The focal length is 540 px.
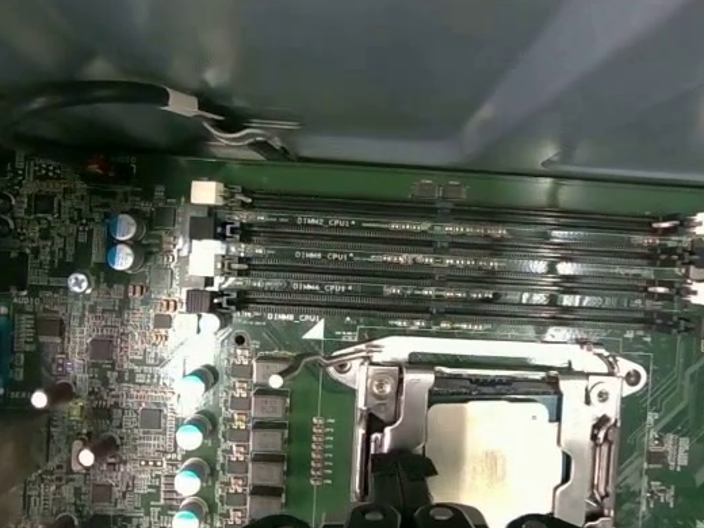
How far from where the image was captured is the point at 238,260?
16.1 cm

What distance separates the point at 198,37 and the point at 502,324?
121 millimetres

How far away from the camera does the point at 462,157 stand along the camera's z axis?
0.529ft

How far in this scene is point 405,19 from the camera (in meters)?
0.082

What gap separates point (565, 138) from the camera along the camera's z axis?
0.132 metres

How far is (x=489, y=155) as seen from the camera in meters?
0.153

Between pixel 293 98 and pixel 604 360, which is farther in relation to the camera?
pixel 604 360

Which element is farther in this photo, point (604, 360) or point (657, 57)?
point (604, 360)

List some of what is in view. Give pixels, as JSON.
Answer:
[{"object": "thin bent wire lever", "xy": [305, 362]}, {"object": "square window", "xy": [494, 460]}]

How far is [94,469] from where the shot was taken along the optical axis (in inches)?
6.58

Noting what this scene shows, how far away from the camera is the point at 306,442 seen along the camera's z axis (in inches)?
6.64

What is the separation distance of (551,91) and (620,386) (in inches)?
4.26

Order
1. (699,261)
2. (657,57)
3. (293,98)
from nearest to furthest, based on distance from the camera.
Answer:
(657,57) → (293,98) → (699,261)

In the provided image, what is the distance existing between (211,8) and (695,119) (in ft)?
0.317

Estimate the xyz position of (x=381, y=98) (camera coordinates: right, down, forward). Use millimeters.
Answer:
(6, -36, 118)

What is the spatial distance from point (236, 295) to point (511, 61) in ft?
0.324

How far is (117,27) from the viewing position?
89 mm

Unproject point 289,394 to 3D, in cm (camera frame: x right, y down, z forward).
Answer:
(-2.0, 4.1, 16.8)
